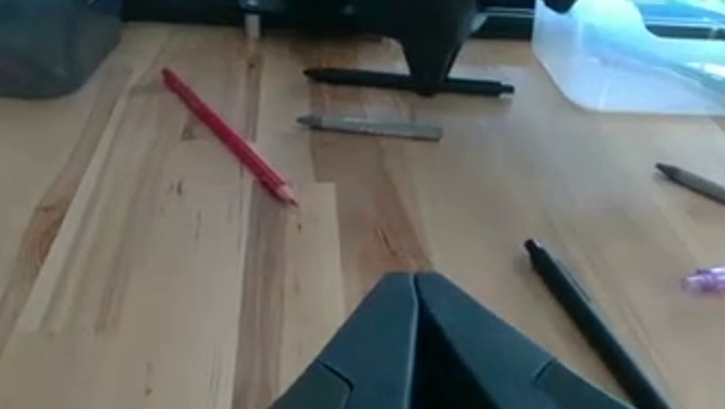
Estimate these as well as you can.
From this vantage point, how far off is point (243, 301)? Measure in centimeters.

around 30.1cm

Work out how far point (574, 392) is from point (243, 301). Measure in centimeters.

around 24.5cm

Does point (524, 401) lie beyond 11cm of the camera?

no

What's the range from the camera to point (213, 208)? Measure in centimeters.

around 35.3cm

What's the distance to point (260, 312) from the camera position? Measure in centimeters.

around 29.7cm

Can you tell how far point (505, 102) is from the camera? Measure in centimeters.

around 48.3cm

